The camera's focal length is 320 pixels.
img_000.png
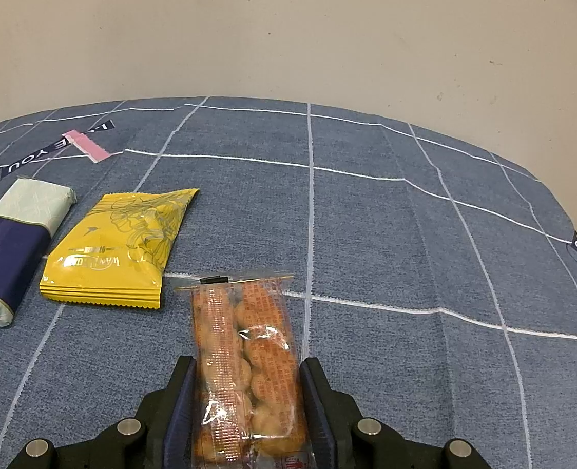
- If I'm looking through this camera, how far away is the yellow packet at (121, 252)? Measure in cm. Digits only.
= 13.9
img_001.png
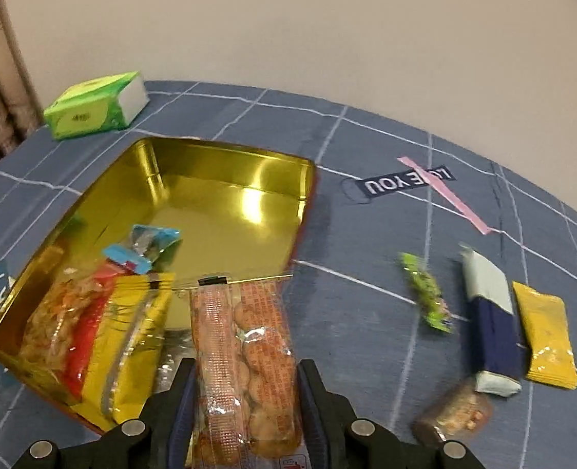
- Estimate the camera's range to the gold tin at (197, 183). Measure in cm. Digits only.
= 29.8
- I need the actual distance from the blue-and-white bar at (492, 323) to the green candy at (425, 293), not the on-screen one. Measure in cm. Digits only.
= 5.8
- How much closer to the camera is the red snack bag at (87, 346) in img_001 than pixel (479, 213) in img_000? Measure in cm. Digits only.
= 7.4
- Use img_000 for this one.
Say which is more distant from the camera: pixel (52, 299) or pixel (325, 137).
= pixel (325, 137)
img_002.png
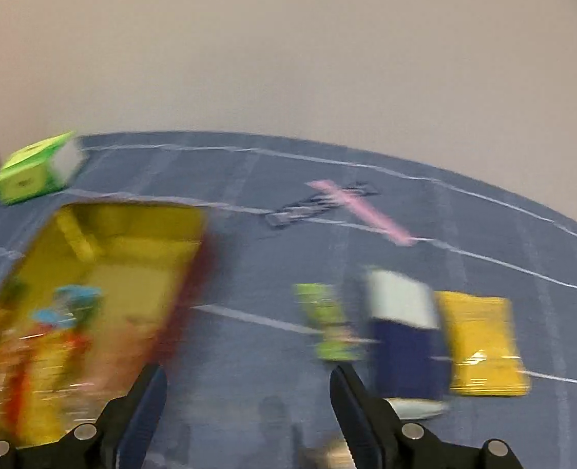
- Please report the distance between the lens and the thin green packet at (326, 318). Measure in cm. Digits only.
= 22.6
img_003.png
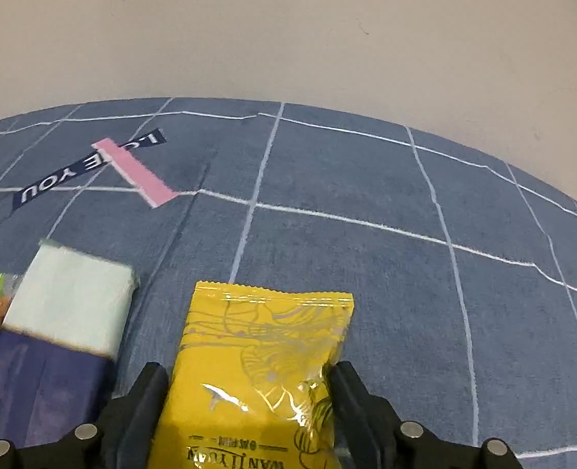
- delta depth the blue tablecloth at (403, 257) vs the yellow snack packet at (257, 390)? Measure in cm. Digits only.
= 7.4
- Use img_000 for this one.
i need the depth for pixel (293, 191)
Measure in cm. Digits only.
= 21.9
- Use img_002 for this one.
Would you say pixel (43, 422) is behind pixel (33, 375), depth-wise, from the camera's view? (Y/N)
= N
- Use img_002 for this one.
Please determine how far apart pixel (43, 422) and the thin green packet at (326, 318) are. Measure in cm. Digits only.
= 21.3
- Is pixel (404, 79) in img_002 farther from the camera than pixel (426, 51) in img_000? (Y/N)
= Y
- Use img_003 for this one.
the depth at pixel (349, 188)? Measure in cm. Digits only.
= 20.9
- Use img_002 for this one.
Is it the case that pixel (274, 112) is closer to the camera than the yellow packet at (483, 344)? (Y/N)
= N
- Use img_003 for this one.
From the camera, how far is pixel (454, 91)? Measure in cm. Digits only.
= 26.4
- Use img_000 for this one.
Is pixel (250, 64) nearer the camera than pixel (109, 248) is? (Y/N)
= N
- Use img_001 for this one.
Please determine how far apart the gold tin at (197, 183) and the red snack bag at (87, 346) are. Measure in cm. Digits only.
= 18.4
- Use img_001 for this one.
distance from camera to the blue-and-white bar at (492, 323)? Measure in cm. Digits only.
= 19.1
